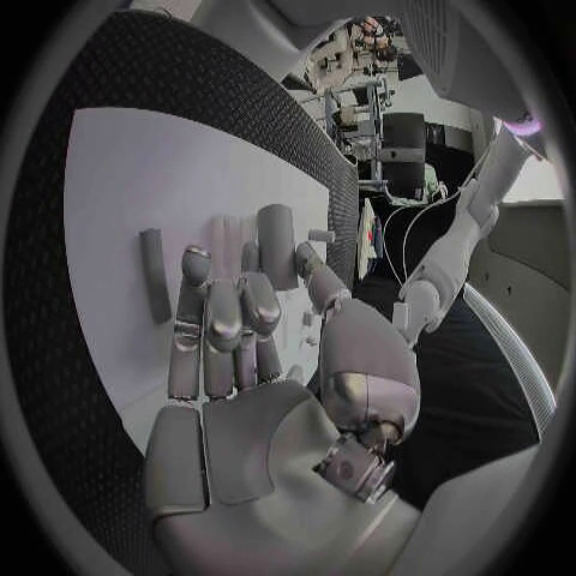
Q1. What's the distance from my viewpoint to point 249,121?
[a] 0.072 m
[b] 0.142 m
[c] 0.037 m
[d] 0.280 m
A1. [b] 0.142 m

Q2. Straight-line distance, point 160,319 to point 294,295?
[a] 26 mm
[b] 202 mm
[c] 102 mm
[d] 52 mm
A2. [b] 202 mm

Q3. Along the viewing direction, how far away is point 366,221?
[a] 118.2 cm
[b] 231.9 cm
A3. [a] 118.2 cm

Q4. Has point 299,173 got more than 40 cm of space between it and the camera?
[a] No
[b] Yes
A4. [a] No

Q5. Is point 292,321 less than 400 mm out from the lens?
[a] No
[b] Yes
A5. [b] Yes

